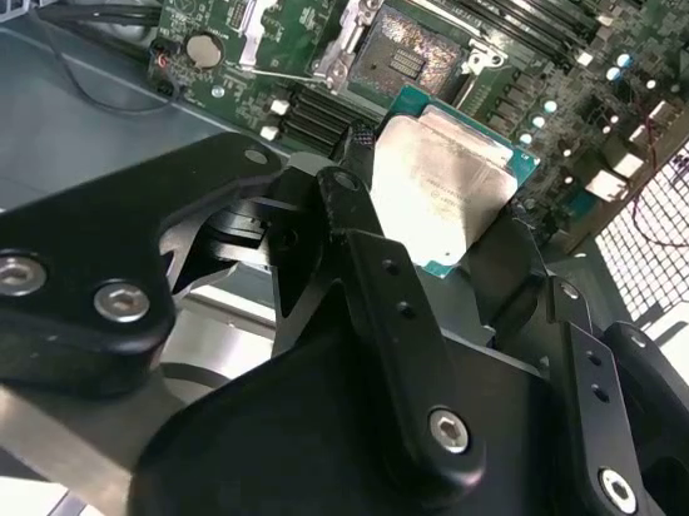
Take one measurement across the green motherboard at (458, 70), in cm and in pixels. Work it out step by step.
Physical span ≈ 32.8 cm
Endpoints: (150, 70), (678, 70)
Span in pixels = 678 - 150 = 528 px
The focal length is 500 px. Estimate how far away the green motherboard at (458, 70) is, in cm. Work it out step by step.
Depth = focal length × physical span / span in pixels = 500 × 32.8 / 528 = 31.1 cm
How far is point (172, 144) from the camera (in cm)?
28.9
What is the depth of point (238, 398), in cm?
6.2
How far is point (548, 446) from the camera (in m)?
0.075
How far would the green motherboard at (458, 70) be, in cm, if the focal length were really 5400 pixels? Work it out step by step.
Depth = focal length × physical span / span in pixels = 5400 × 32.8 / 528 = 335.5 cm
